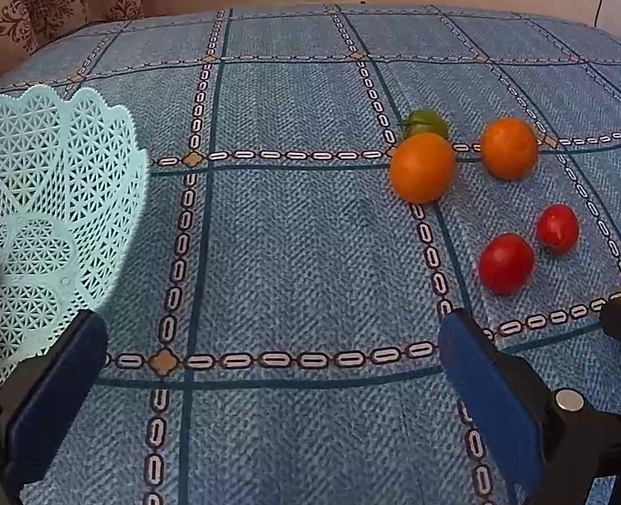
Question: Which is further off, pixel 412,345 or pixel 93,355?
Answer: pixel 412,345

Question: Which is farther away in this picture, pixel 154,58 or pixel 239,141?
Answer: pixel 154,58

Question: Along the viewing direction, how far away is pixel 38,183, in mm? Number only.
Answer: 214

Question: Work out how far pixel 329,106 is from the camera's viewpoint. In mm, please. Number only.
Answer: 282

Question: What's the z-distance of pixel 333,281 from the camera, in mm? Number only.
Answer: 198

